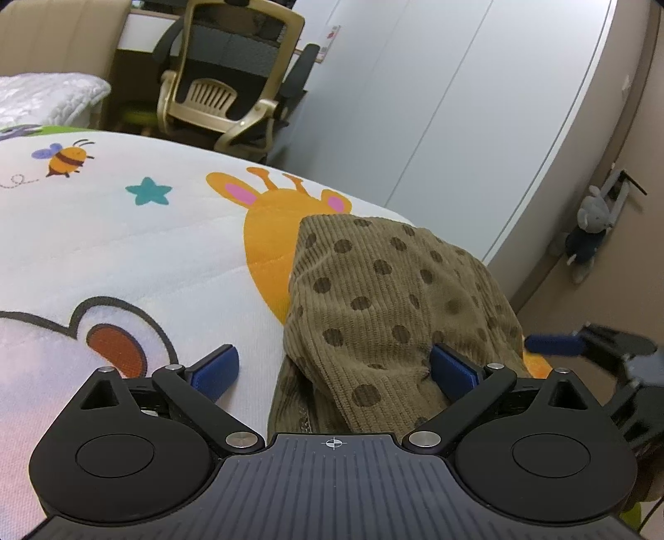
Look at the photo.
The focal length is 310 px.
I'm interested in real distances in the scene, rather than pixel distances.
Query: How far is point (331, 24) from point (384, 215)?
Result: Roughly 1343 mm.
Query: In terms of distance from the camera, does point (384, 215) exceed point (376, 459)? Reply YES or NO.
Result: YES
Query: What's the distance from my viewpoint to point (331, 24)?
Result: I'd estimate 1146 mm.
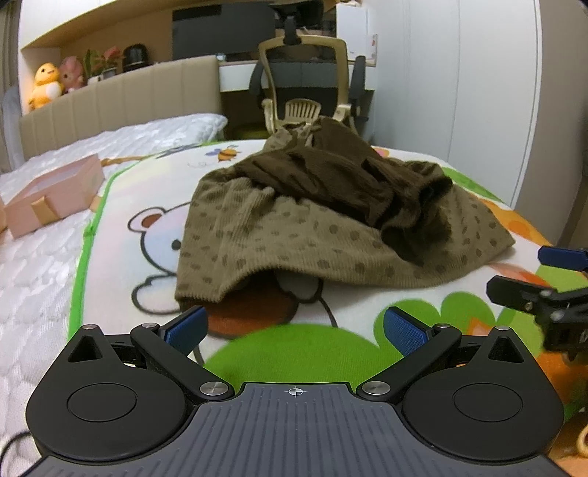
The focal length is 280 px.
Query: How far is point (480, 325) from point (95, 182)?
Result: Roughly 653 mm.
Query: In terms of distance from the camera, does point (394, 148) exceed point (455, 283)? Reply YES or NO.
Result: YES
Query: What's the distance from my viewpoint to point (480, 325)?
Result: I'd estimate 182 mm.
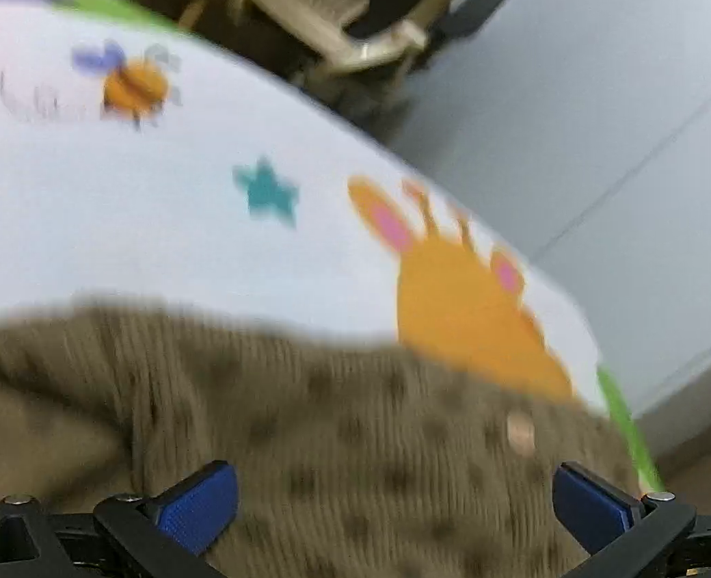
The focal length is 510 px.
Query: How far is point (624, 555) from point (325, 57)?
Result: Roughly 1079 mm.
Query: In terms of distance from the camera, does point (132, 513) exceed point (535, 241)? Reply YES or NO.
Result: NO
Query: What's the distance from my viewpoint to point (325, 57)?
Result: I'd estimate 1000 mm.
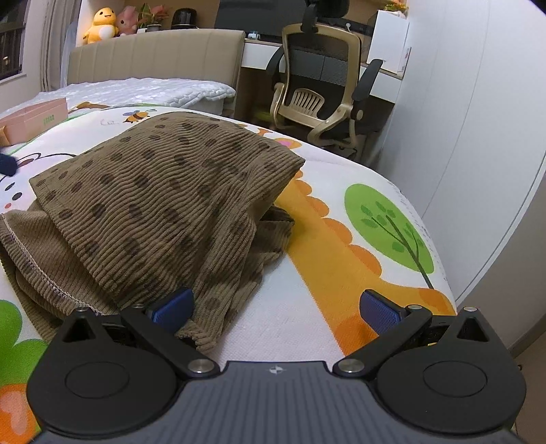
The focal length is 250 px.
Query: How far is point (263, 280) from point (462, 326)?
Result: Roughly 132 mm.
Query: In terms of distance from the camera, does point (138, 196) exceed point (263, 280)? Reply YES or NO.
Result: NO
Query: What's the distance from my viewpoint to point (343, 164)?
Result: I'd estimate 392 mm.
